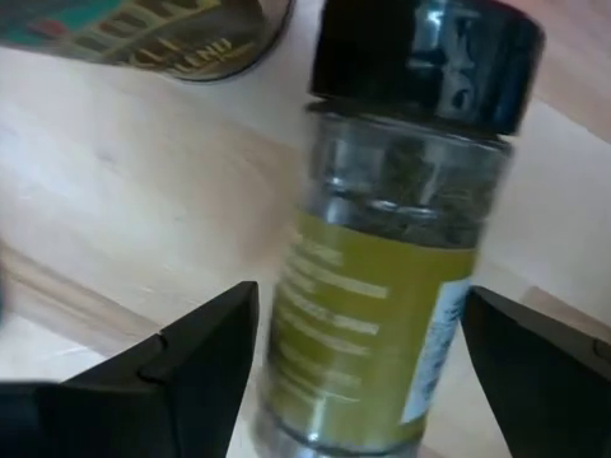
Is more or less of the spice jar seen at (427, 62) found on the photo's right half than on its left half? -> More.
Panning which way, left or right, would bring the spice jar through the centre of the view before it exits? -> Right.
